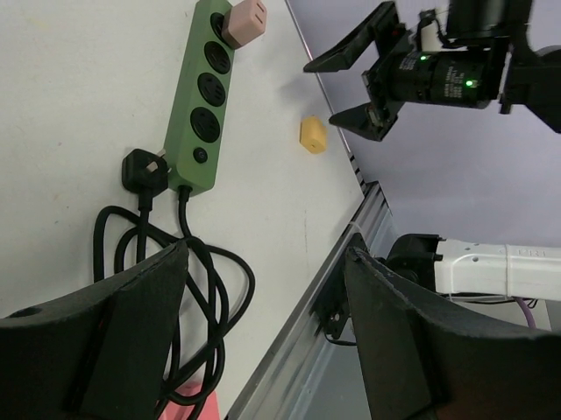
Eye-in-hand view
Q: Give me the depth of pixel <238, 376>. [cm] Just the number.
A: 35.0
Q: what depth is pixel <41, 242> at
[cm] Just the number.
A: 23.4
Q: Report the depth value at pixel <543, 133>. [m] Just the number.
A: 0.579
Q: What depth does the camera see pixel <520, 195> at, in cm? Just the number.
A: 64.4
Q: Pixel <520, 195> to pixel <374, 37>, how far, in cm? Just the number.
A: 46.0
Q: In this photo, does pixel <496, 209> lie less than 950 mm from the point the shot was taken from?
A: Yes.
